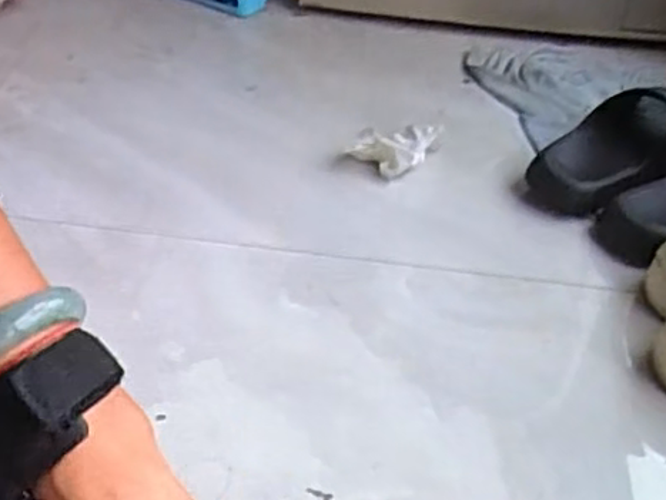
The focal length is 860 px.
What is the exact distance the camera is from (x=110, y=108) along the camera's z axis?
3.337 feet

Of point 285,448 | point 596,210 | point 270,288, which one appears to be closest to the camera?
point 285,448

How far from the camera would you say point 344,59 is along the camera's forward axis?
3.802ft

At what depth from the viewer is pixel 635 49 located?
119.5 cm

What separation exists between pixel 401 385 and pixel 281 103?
0.464m

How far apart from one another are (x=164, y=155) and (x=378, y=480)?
0.483 m

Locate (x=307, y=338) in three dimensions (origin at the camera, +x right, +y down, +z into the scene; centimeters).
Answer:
(-2.3, 7.8, 74.9)

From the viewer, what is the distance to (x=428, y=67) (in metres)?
1.141

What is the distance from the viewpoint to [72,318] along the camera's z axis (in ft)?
0.992

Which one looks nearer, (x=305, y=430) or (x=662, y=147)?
(x=305, y=430)

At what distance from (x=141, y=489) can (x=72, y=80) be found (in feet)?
2.772

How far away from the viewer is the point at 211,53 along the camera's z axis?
113.1cm

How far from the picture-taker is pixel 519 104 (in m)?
1.071

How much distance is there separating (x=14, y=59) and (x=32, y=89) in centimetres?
7.0

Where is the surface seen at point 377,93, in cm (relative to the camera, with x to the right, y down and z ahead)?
(5.4, -19.5, 109.6)

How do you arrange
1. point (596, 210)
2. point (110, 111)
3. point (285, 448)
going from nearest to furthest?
point (285, 448) → point (596, 210) → point (110, 111)

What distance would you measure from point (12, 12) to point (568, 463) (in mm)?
931

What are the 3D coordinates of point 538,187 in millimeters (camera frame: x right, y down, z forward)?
(219, -66, 943)

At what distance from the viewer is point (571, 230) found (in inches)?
35.93

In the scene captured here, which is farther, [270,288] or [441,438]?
[270,288]

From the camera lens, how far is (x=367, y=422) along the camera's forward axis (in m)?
0.687

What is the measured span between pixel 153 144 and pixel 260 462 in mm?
460
